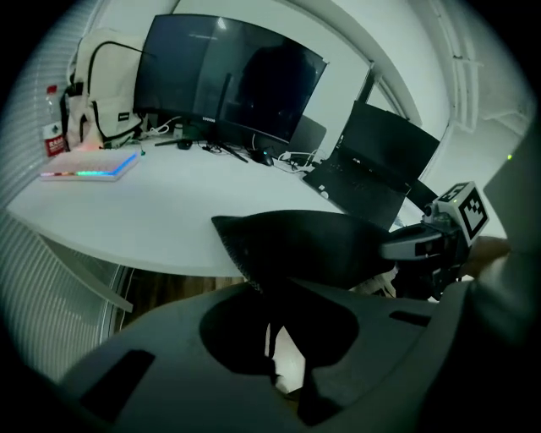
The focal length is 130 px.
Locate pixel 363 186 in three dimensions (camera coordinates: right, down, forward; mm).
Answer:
(352, -110, 422)

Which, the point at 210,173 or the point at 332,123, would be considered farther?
the point at 332,123

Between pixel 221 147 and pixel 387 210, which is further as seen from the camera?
pixel 221 147

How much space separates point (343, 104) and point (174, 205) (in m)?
1.105

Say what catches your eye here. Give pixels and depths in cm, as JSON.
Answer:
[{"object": "tabletop", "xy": [161, 220], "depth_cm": 15.1}]

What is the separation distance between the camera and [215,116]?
35.0 centimetres

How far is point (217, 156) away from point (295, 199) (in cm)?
29.6

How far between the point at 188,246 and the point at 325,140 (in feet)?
3.350

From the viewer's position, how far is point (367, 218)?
363 mm

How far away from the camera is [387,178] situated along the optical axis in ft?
1.340

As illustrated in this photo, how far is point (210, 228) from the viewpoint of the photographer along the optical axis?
179mm

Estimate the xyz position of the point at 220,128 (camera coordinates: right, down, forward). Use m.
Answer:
(-0.224, -0.387, 0.482)

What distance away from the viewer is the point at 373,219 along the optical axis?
14.01 inches

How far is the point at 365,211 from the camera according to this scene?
37.6cm

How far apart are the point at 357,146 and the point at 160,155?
72.7cm

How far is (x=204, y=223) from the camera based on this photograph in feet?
0.595

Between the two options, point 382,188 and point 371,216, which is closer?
point 371,216

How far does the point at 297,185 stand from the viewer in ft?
1.434
